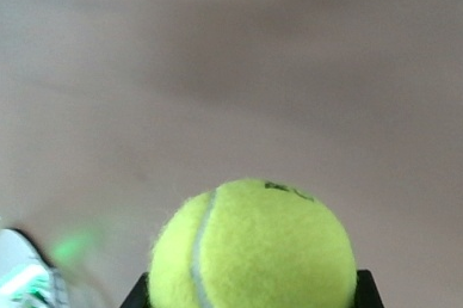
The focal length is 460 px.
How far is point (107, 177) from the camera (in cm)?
71.3
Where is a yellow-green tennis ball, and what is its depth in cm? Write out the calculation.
Pixel: (253, 269)
Opposite edges: (149, 292), (353, 292)
Span in the image = 353 − 149 = 204 px
Real span ≈ 5.6 cm
Depth = focal length × real span ÷ span in the image = 460 × 5.6 ÷ 204 = 12.6 cm
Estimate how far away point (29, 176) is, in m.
0.832
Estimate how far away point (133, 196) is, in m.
0.698
